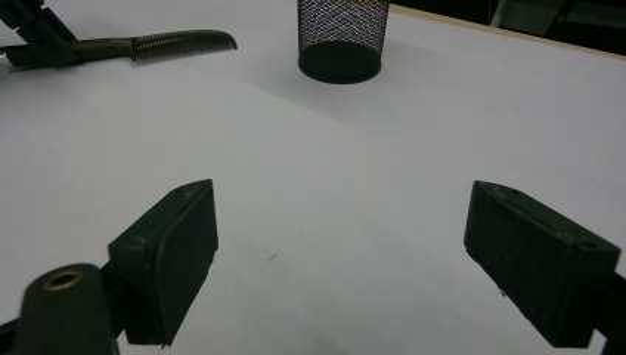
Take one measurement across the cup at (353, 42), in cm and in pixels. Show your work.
Real size ~ 7.6 cm
Opposite edges: (298, 42), (383, 42)
Size in pixels = 383 - 298 = 85 px
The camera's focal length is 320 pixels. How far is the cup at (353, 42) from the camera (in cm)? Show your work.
Depth = focal length * real size / size in pixels = 320 * 7.6 / 85 = 28.6 cm
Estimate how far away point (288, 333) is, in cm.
14.2
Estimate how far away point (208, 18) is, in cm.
40.8
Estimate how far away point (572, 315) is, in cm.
6.5
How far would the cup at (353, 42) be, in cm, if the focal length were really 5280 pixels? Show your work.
Depth = focal length * real size / size in pixels = 5280 * 7.6 / 85 = 472.1 cm
